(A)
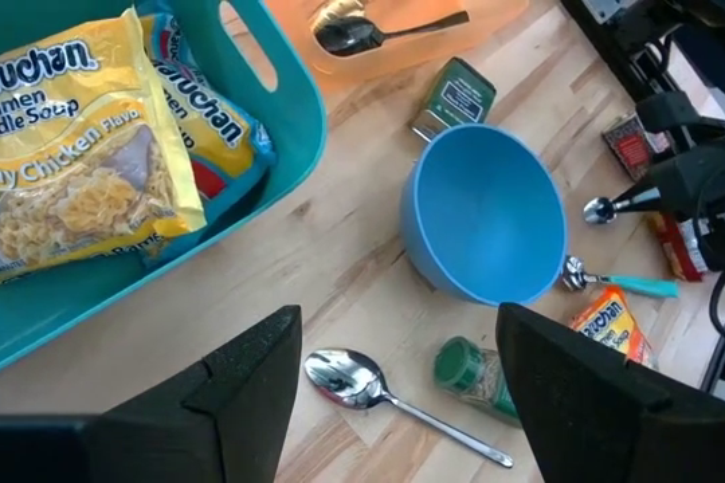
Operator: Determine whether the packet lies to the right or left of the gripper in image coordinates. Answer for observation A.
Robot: Left
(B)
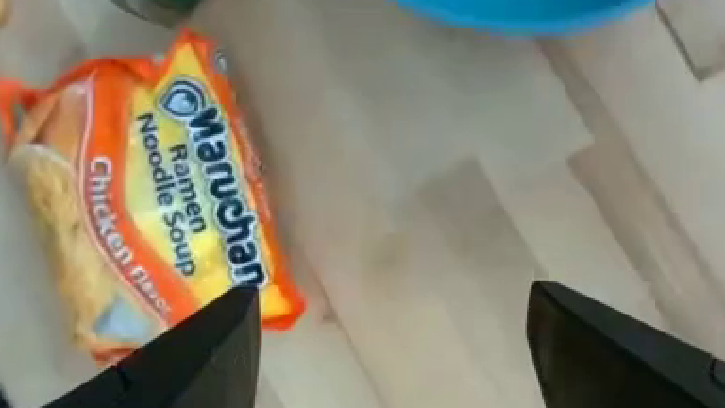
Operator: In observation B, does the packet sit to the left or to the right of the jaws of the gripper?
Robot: Left
